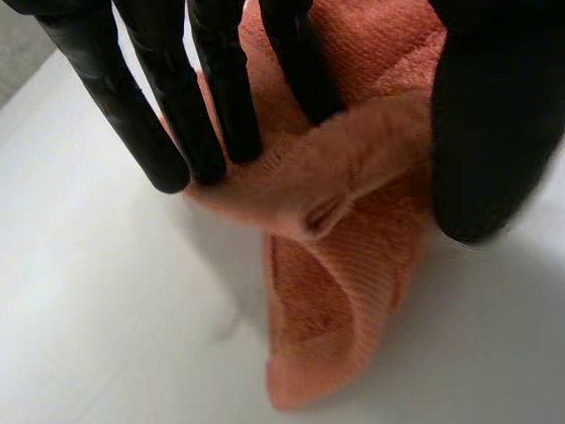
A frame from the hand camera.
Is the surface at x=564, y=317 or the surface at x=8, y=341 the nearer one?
the surface at x=564, y=317
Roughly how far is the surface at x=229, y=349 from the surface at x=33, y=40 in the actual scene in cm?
60.4 cm
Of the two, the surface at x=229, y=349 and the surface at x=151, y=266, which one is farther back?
the surface at x=151, y=266
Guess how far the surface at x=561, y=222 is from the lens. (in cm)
11.1 cm
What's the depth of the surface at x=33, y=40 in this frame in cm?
55.7 cm
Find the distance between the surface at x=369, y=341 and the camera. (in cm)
10.7 cm
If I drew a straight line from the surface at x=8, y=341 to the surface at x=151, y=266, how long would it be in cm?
10.8 cm
